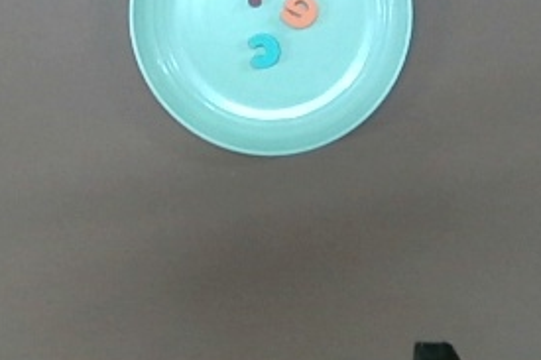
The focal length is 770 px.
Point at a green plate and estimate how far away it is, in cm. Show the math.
Location: (268, 14)
Endpoints: (130, 14), (412, 14)
Span in the image = 412 - 130 = 282 px
Real span: about 19.6 cm
Depth = focal length * real span / span in the image = 770 * 19.6 / 282 = 53.5 cm
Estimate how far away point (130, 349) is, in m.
0.586
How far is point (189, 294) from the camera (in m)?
0.579
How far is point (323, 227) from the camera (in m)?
0.570
